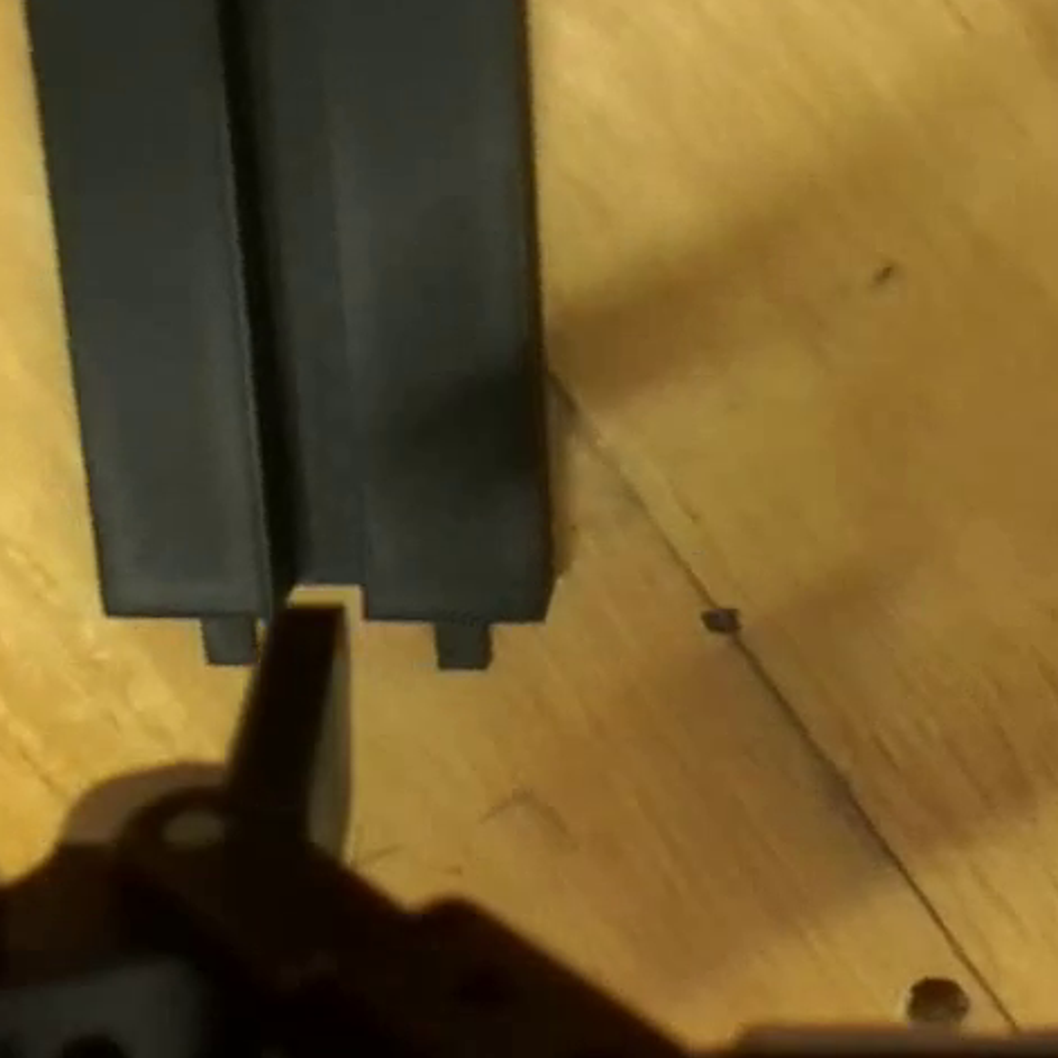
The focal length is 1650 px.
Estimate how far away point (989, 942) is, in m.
0.243
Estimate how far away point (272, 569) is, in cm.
22.3
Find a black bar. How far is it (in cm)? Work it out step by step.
Position in the image: (297, 113)
Opposite edges: (43, 155), (532, 126)
Span in pixels = sqrt((532 - 43)^2 + (155 - 126)^2) = 490 px
Actual span: about 6.3 cm
Depth = focal length * actual span / span in pixels = 1650 * 6.3 / 490 = 21.2 cm
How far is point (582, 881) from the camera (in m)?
0.250
